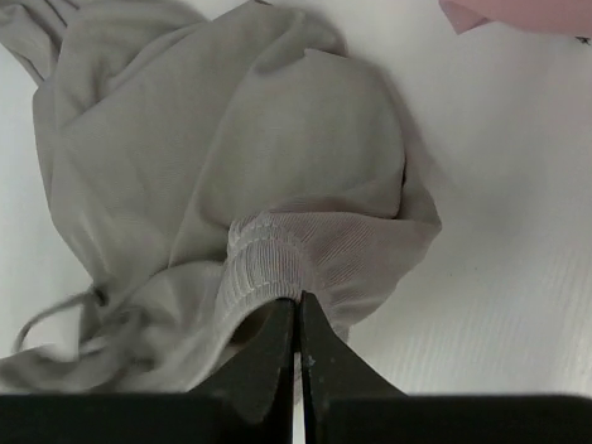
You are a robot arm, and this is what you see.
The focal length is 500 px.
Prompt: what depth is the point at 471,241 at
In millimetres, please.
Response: ~273 millimetres

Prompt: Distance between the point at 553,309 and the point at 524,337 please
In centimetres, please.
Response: ~2.1 centimetres

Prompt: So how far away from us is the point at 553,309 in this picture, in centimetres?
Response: ~25.8 centimetres

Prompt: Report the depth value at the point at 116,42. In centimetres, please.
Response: ~34.0 centimetres

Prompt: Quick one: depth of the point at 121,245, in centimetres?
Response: ~32.0 centimetres

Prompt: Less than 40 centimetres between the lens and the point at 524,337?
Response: Yes

